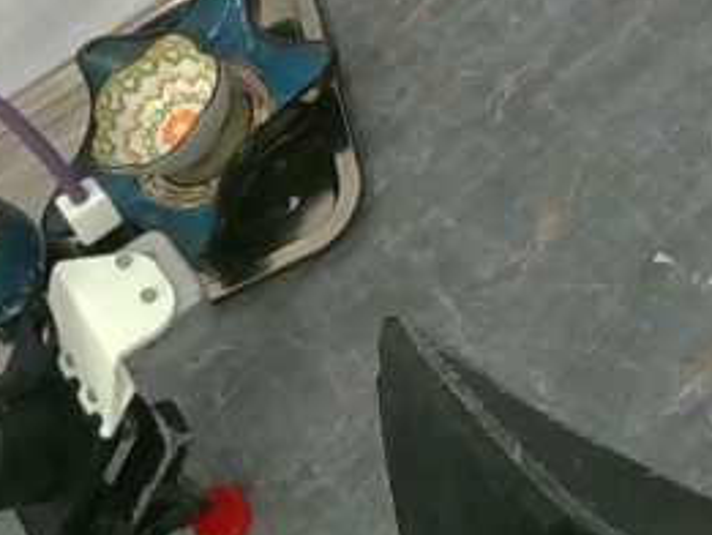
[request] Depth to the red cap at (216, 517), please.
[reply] 538 mm
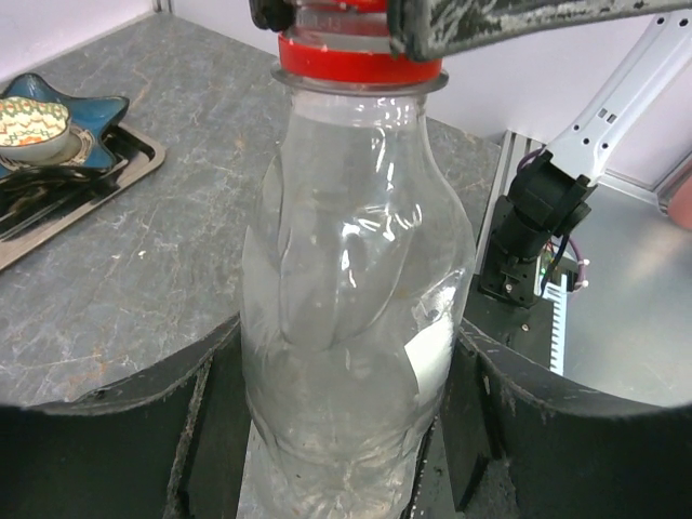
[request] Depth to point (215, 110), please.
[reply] 650 mm
